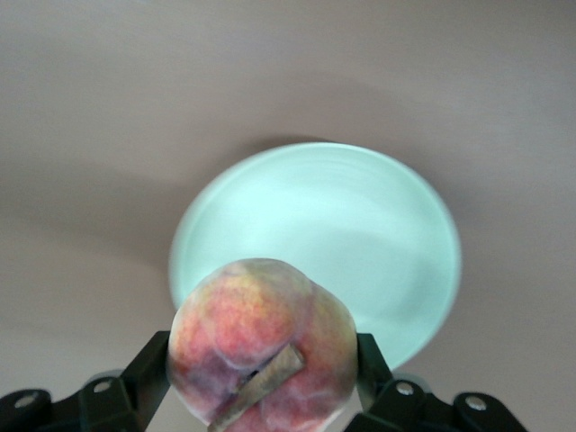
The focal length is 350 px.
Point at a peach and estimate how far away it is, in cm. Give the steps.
Location: (256, 306)
Opposite edges: (169, 345), (355, 345)
Size in pixels = 355 - 169 = 186 px
True size ≈ 7.2 cm
Depth = focal length * true size / size in pixels = 350 * 7.2 / 186 = 13.5 cm
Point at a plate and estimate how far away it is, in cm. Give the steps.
Location: (343, 211)
Opposite edges: (191, 205), (458, 281)
Size in pixels = sqrt((458 - 191)^2 + (281 - 205)^2) = 278 px
True size ≈ 21.5 cm
Depth = focal length * true size / size in pixels = 350 * 21.5 / 278 = 27.1 cm
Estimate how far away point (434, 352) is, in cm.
32.9
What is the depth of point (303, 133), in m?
0.261
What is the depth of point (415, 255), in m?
0.285
